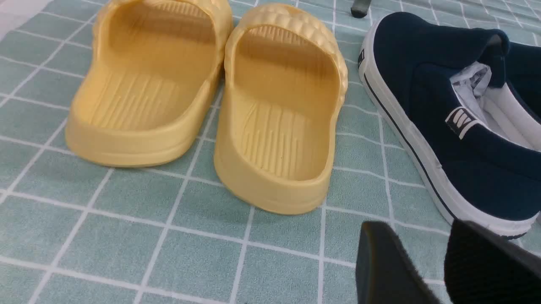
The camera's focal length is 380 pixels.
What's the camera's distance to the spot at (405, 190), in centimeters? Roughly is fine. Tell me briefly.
I'd say 29 cm.
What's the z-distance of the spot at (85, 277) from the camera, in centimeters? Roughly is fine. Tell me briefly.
Maybe 20 cm.
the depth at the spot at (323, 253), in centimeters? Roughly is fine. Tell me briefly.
Somewhere near 24 cm.
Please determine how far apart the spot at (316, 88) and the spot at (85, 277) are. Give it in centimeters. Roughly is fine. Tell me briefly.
Close to 23 cm.
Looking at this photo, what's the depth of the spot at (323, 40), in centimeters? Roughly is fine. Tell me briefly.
That's 30 cm.
